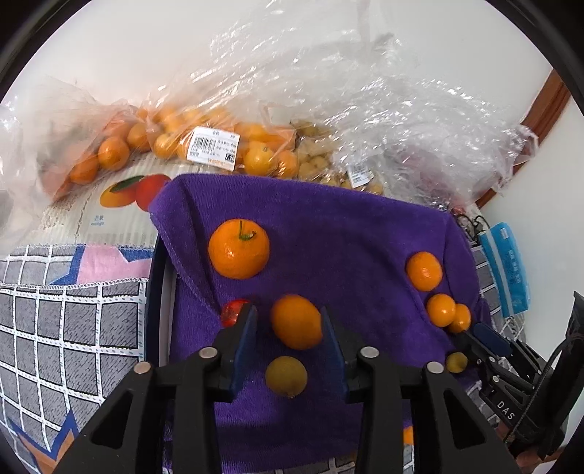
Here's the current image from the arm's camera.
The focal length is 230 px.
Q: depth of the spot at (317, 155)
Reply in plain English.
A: Measured from the camera, the spot at (317, 155) is 22.2cm away.
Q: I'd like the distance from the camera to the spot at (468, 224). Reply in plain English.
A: From the lens, the spot at (468, 224) is about 29.8cm away.
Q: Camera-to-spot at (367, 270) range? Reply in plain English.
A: The distance between the lens and the spot at (367, 270) is 20.0cm.
